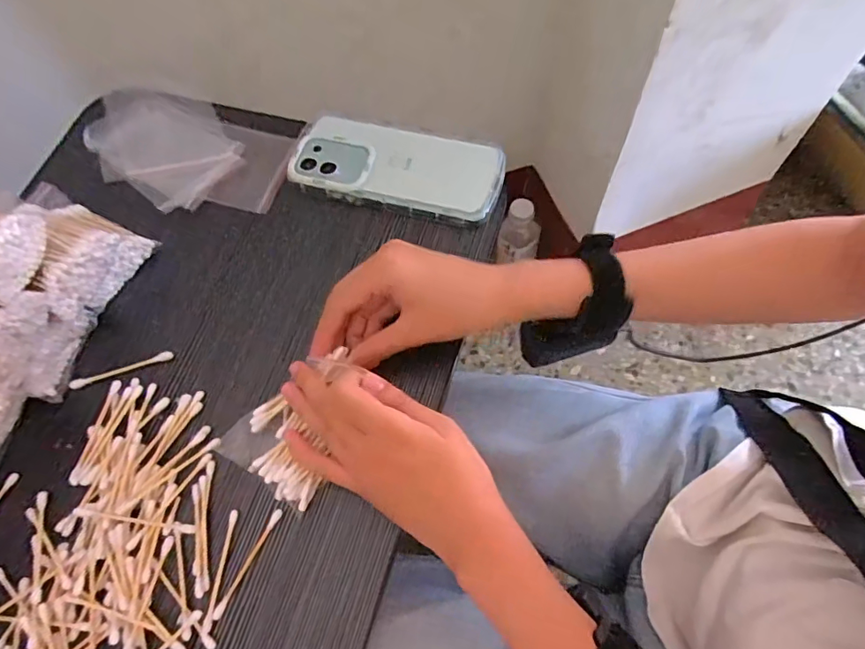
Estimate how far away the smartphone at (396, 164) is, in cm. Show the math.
Edges: (295, 150), (501, 189)
Real size parallel to the image plane ≈ 17.0 cm
Size in the image = sqrt((501 - 295)^2 + (189 - 150)^2) = 210 px
Focal length ≈ 500 px
Depth = focal length * real size / size in the image = 500 * 17.0 / 210 = 40.5 cm
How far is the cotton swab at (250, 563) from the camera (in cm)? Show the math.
Edges: (281, 508), (213, 620)
Real size parallel to the image plane ≈ 8.1 cm
Size in the image = sqrt((281 - 213)^2 + (620 - 508)^2) = 131 px
Depth = focal length * real size / size in the image = 500 * 8.1 / 131 = 30.9 cm
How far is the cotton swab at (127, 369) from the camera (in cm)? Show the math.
Edges: (68, 388), (174, 354)
Real size parallel to the image plane ≈ 7.8 cm
Size in the image = sqrt((174 - 68)^2 + (388 - 354)^2) = 111 px
Depth = focal length * real size / size in the image = 500 * 7.8 / 111 = 35.1 cm
